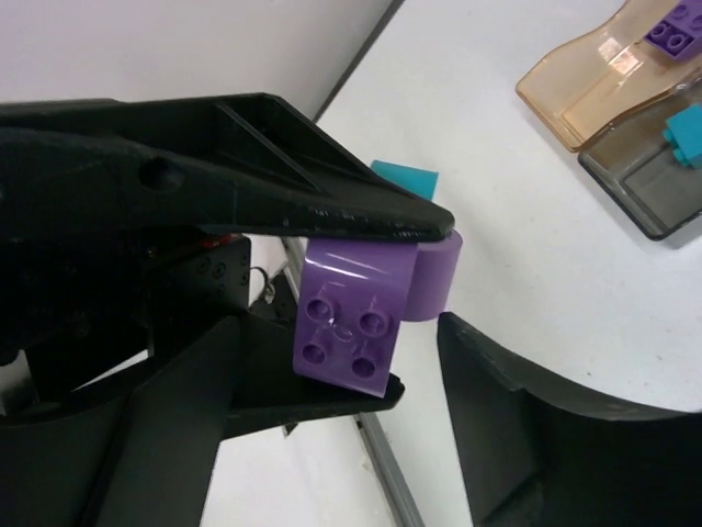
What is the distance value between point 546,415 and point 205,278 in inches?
5.16

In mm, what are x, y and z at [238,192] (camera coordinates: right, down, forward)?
(-28, -18, 106)

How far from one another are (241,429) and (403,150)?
0.407 m

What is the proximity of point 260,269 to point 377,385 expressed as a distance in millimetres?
534

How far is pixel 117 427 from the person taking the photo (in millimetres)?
72

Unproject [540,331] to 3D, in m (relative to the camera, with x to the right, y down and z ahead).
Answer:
(0.157, 0.054, 0.363)

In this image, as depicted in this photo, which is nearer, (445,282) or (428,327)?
(445,282)

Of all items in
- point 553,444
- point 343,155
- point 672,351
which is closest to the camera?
point 553,444

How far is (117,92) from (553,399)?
2.081 feet

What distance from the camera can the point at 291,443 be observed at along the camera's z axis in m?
0.571

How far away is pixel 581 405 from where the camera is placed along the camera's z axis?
0.070 meters

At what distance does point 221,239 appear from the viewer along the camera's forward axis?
0.552 ft

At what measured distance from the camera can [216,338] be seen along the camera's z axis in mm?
124

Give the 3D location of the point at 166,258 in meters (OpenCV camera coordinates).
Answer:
(-0.064, -0.003, 0.148)

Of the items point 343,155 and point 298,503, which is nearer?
point 343,155

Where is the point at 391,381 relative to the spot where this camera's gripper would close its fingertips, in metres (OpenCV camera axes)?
(0.019, 0.024, 0.014)

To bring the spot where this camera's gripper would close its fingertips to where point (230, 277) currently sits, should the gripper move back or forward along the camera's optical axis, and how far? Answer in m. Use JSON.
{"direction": "forward", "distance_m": 0.027}

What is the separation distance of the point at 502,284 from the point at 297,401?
289 millimetres

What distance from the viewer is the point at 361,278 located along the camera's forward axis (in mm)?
124

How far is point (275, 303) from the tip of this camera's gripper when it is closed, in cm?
49.0

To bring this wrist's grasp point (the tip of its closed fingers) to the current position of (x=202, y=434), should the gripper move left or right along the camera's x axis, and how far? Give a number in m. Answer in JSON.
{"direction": "left", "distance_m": 0.034}

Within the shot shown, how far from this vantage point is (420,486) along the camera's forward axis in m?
0.427

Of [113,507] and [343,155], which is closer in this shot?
[113,507]

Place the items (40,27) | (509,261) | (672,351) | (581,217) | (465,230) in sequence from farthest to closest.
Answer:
(40,27)
(465,230)
(509,261)
(581,217)
(672,351)

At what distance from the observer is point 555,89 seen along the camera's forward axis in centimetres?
34.7

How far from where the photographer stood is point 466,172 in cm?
43.3

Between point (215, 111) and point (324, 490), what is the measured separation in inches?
19.60
